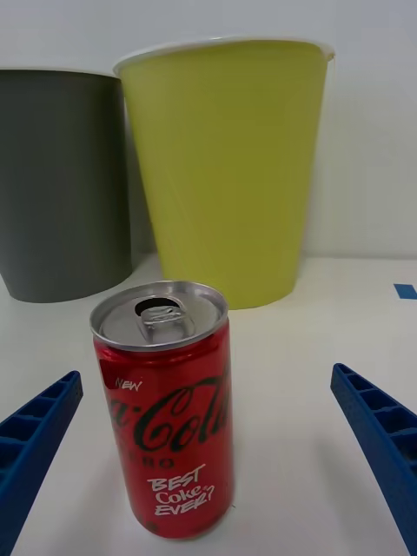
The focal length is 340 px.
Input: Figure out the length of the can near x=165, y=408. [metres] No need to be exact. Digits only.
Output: 0.11
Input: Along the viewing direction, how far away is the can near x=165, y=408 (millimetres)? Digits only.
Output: 116
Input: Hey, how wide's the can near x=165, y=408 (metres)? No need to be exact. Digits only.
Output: 0.05
